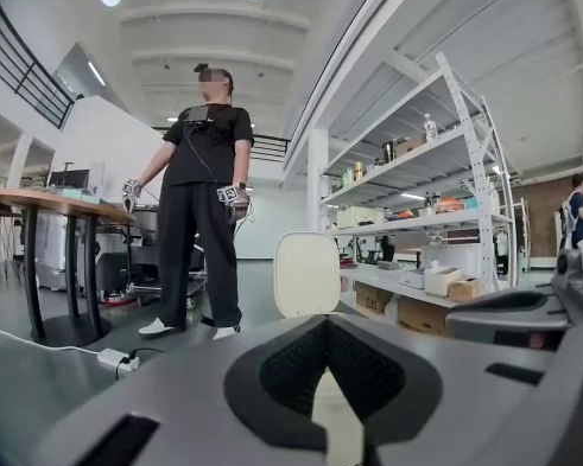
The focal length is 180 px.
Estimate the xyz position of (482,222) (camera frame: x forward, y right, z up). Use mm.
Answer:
(490, 784, 37)

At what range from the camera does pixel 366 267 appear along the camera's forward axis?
1831 millimetres

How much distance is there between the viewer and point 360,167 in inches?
58.23

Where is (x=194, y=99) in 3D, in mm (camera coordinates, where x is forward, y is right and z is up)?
(5163, -3614, 4613)

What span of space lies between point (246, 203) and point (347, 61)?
1.901 metres

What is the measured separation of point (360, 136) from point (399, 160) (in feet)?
1.874

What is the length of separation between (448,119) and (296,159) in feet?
9.371

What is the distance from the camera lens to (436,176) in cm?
111.5

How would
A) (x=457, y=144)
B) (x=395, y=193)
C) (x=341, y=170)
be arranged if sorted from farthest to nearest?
1. (x=341, y=170)
2. (x=395, y=193)
3. (x=457, y=144)

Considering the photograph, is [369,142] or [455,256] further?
[369,142]

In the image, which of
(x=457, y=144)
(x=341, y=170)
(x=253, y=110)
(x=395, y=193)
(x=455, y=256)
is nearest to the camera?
(x=457, y=144)

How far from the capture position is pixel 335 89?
1654 mm

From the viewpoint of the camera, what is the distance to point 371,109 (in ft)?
6.944

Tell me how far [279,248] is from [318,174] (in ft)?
6.919

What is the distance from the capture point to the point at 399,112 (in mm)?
969

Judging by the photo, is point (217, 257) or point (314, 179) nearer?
point (217, 257)

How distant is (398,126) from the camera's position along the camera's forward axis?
44.54 inches

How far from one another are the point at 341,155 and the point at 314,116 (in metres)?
1.141

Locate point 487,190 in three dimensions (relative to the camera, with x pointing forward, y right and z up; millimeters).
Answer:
(463, 800, 174)

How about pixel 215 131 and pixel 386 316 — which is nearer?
pixel 215 131

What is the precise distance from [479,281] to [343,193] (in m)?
1.418

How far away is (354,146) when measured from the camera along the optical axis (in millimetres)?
1534

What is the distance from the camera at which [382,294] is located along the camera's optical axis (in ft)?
4.843
